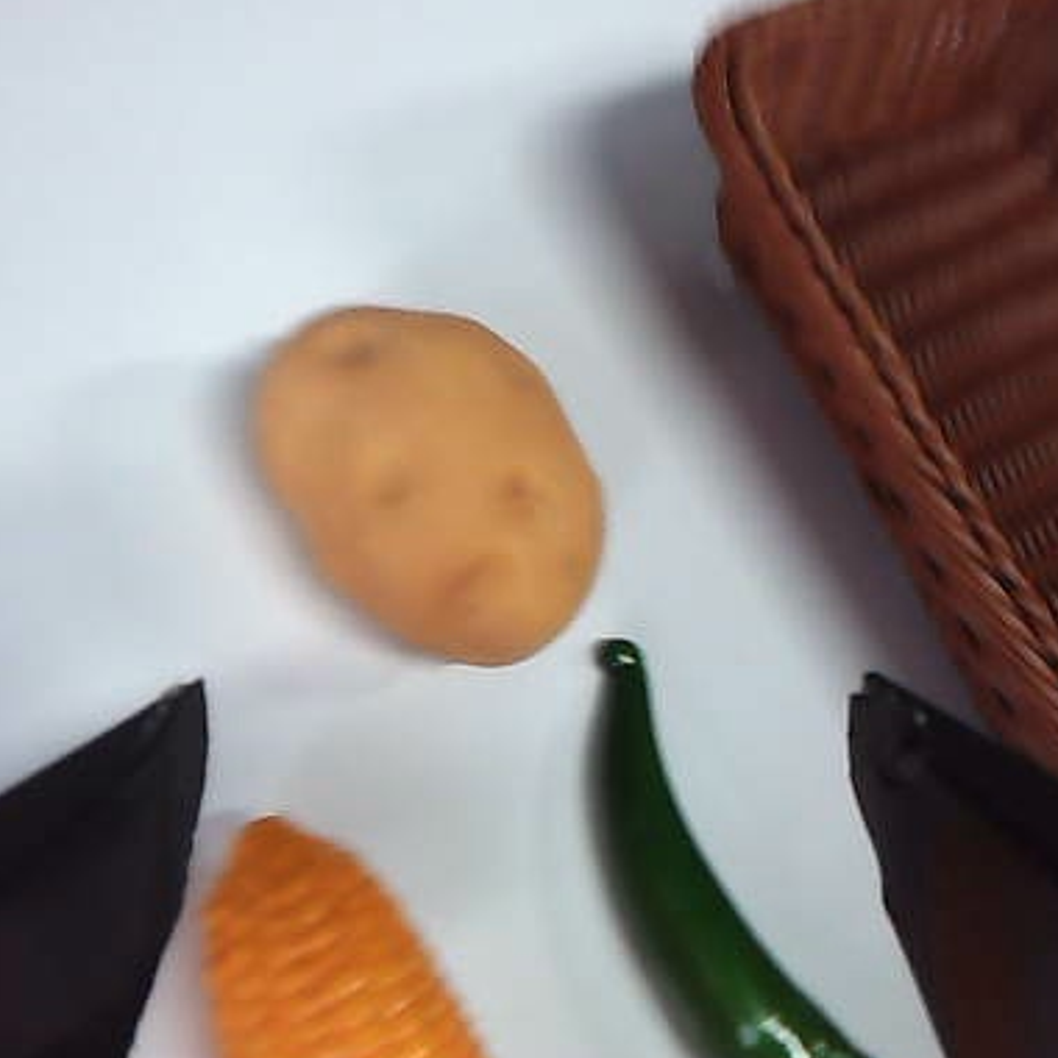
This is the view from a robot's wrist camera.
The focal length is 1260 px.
The corn seen at 346,992 or the potato seen at 430,480, farther from camera?
A: the potato
B: the corn
A
9.5 centimetres: is the potato seen at 430,480 wider than that?
A: No
B: Yes
A
Estimate how far from the lens the cucumber seen at 708,939 is.
A: 95.7 centimetres
B: 175.2 centimetres
C: 28.6 centimetres
D: 52.3 centimetres
C
